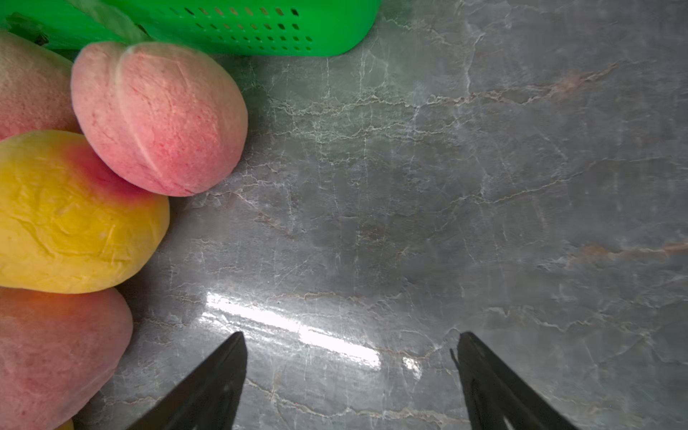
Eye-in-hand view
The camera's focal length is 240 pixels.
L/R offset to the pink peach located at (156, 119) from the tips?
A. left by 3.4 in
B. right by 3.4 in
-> A.
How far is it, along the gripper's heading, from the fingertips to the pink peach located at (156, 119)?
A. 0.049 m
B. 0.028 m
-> A.
